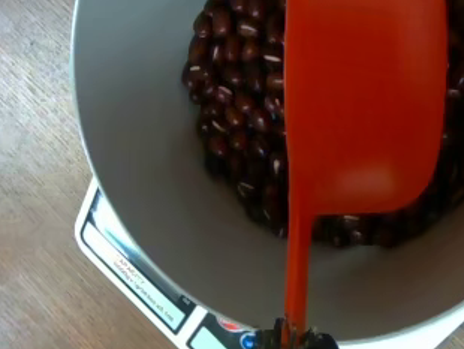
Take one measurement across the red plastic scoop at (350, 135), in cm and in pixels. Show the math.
True size ~ 3.1 cm
Edges: (288, 135), (440, 135)
Size in pixels = 440 - 288 = 152 px
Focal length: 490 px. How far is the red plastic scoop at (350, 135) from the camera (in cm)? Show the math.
Distance = focal length * true size / size in pixels = 490 * 3.1 / 152 = 10.0 cm
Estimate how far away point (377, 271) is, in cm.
13.0
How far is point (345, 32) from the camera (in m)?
0.095
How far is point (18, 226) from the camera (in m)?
0.275
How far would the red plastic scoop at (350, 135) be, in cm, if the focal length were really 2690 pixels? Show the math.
Distance = focal length * true size / size in pixels = 2690 * 3.1 / 152 = 54.9 cm
